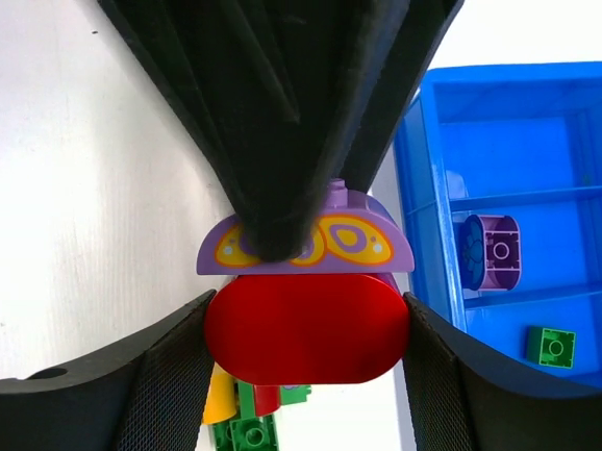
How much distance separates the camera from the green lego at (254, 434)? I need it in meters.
about 0.300 m
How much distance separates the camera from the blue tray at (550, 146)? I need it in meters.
about 0.381 m
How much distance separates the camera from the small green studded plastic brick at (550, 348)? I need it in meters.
about 0.349 m
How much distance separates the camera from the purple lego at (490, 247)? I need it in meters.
about 0.325 m
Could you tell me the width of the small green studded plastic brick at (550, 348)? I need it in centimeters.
about 3.8 cm
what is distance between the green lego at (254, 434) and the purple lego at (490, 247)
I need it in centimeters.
about 23.2 cm
